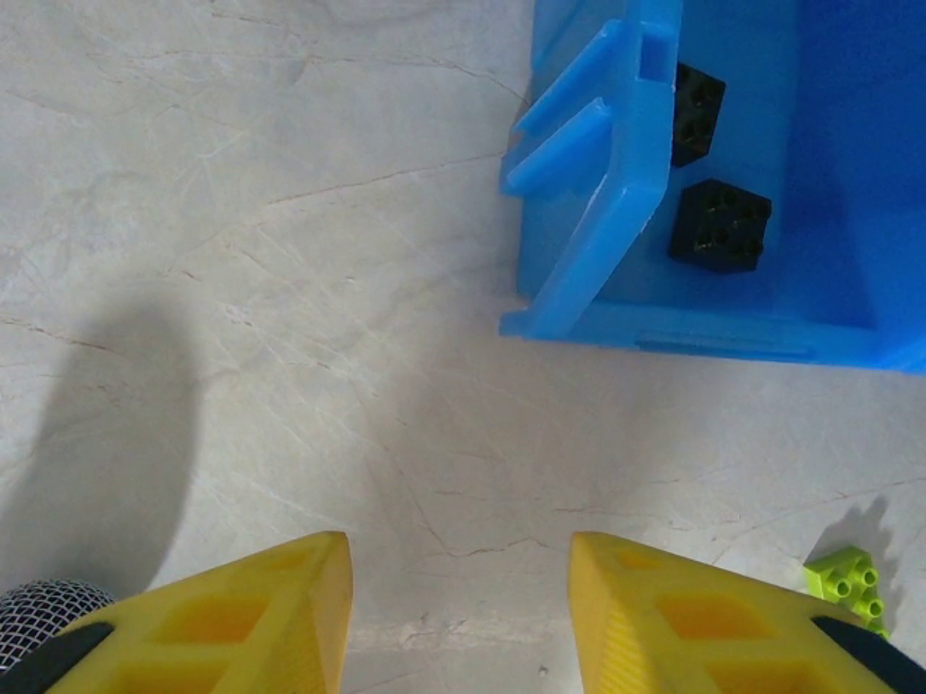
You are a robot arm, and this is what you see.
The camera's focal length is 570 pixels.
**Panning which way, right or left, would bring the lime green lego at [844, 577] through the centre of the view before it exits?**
Right

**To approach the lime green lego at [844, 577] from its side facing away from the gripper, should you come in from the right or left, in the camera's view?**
Right

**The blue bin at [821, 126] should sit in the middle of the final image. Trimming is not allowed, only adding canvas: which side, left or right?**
Right

